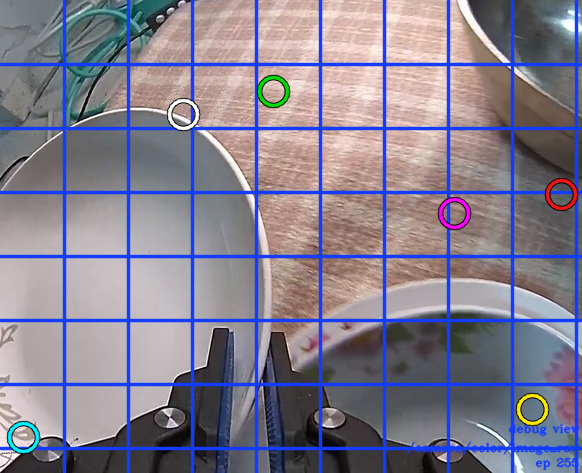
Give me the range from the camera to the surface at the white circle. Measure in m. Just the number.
0.265

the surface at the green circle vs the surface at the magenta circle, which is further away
surface at the green circle

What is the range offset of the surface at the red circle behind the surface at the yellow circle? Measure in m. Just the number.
0.044

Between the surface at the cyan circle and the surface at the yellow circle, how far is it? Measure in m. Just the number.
0.226

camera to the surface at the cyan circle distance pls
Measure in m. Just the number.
0.135

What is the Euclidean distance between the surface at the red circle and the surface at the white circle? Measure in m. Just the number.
0.248

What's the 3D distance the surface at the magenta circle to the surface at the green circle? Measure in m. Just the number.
0.139

